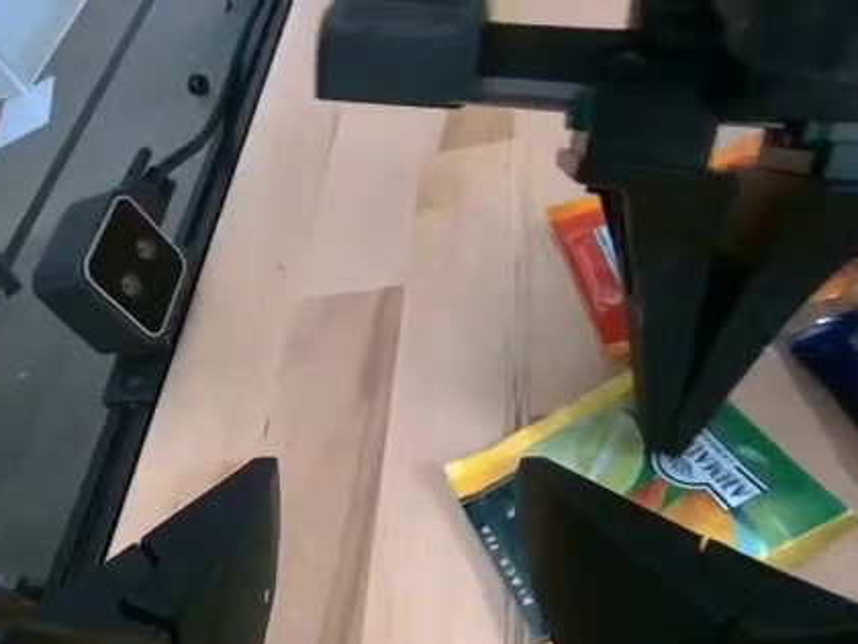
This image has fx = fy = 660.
How does the arm need to move the fingertips, in the gripper frame, to reach the yellow lemon-lime sachet? 8.2 cm right, then 2.8 cm down, then 4.4 cm forward.
